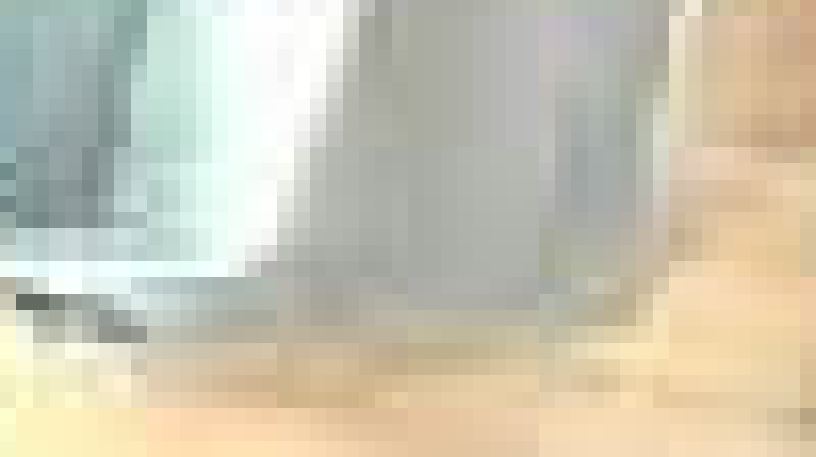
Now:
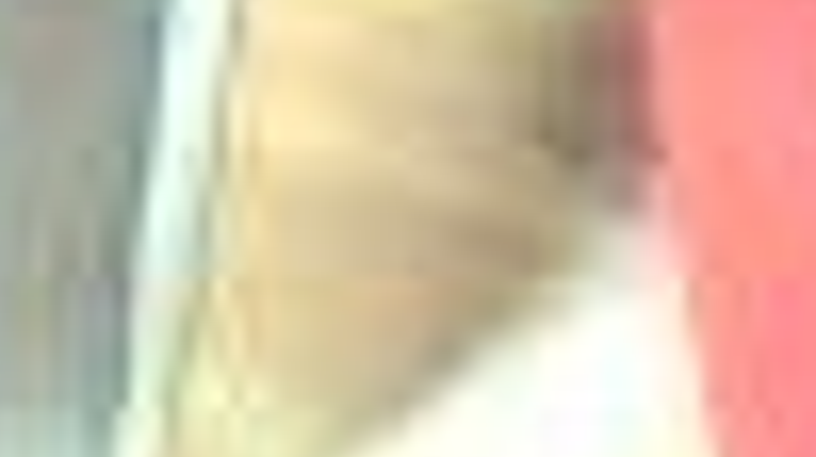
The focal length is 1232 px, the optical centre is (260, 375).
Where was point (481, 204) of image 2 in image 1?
[813, 40]
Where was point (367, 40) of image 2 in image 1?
out of view
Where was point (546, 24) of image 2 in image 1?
out of view
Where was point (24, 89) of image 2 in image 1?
out of view
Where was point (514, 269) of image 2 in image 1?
out of view
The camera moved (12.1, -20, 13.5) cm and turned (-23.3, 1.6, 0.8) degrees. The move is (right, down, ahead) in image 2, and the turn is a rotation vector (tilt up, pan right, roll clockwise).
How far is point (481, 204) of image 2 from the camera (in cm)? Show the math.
Match in image 1: (813, 40)
Lens distortion: too large to triangulate
Estimated depth ≈ 13.0 cm
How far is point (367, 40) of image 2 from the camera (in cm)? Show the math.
Match in image 1: out of view, so can't triangulate
Estimated depth ≈ 13.3 cm
